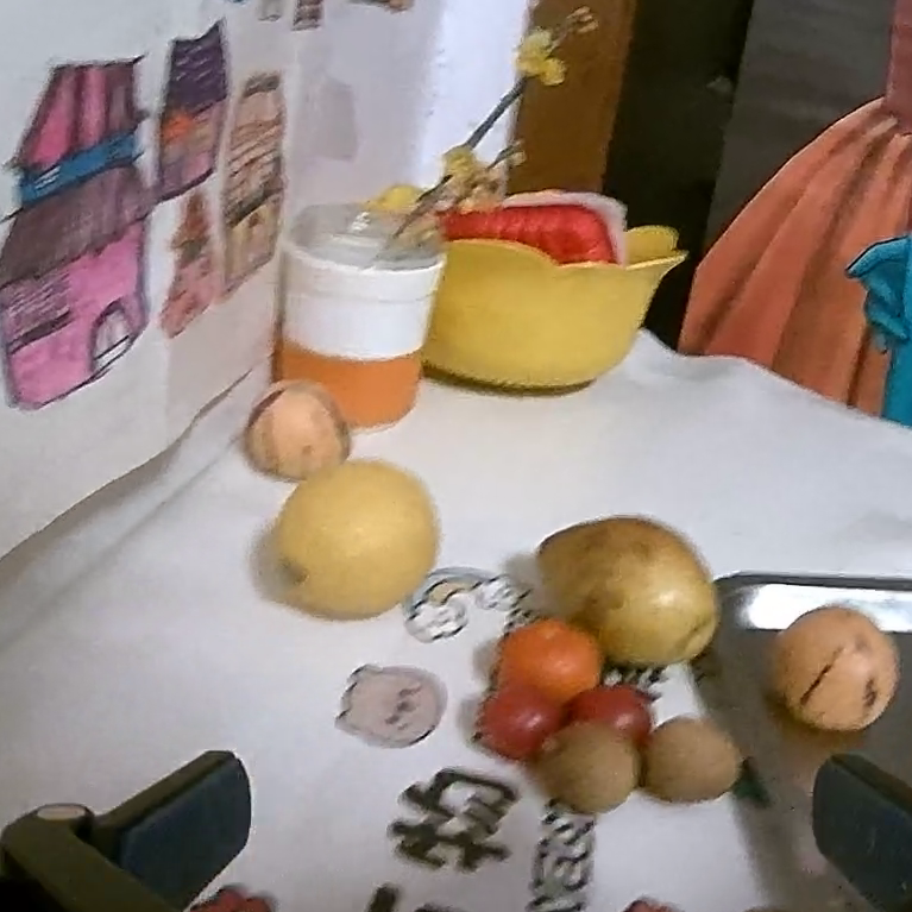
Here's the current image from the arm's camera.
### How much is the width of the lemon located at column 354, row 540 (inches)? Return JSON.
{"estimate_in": 2.3}

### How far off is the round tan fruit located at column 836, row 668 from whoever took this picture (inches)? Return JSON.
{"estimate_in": 11.4}

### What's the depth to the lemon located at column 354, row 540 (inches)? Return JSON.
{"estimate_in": 11.4}

